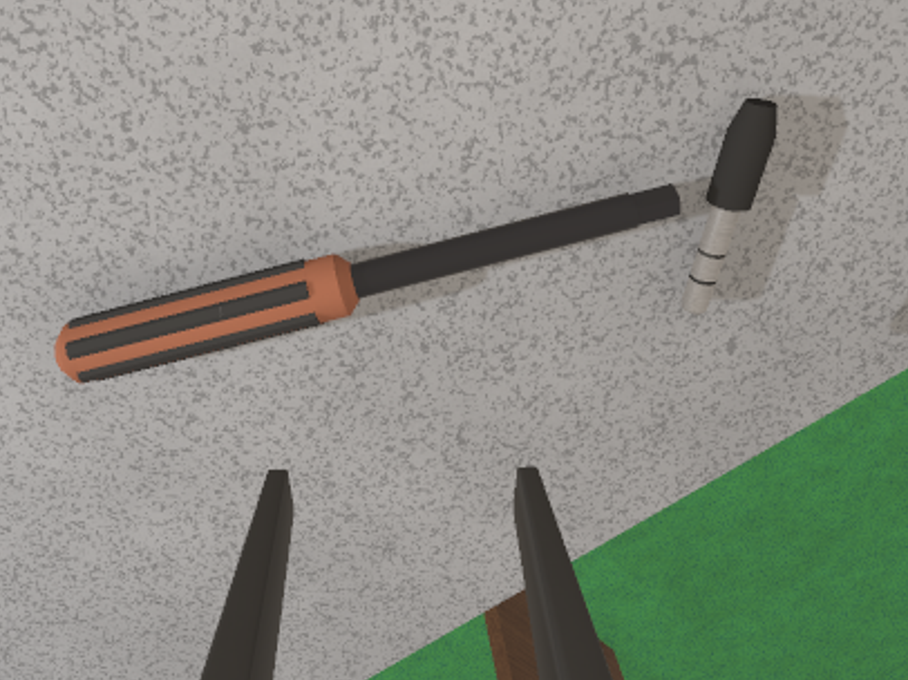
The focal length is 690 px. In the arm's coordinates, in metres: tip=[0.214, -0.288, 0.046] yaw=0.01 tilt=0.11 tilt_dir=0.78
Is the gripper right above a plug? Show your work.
Plug: at (730, 193)
Going straight down, the gripper lands at: (379, 287)
Error right in the picture ≈ 0.080 m
Error up in the picture ≈ 0.025 m
Picture right, in the arm's axes = (cos(yaw), sin(yaw)) = (cos(0.01), sin(0.01)) = (1.000, 0.010)
Picture up, in the arm's axes = (-sin(yaw), cos(yaw)) = (-0.010, 1.000)
Move = error right × picture right + error up × picture up = 0.080 × (1.000, 0.010) + 0.025 × (-0.010, 1.000) = (0.080, 0.026) m
New position = tip + move = (0.214, -0.288) + (0.080, 0.026) = (0.294, -0.262) m
Distance to move = √(0.080² + 0.026²) = 0.084 m
Lined up (within 0.02 m)? 0.084 ≥ 0.02, so no
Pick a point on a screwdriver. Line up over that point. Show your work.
Screwdriver: at (320, 289)
Going straight down, the gripper lands at: (379, 287)
Error right in the picture ≈ -0.014 m
Error up in the picture ≈ 0.009 m
Picture right, in the arm's axes = (cos(yaw), sin(yaw)) = (cos(0.01), sin(0.01)) = (1.000, 0.010)
Picture up, in the arm's axes = (-sin(yaw), cos(yaw)) = (-0.010, 1.000)
Move = error right × picture right + error up × picture up = -0.014 × (1.000, 0.010) + 0.009 × (-0.010, 1.000) = (-0.014, 0.009) m
New position = tip + move = (0.214, -0.288) + (-0.014, 0.009) = (0.200, -0.279) m
Distance to move = √((-0.014)² + 0.009²) = 0.017 m
Already lined up (within 0.02 m)? 0.017 < 0.02, so yes
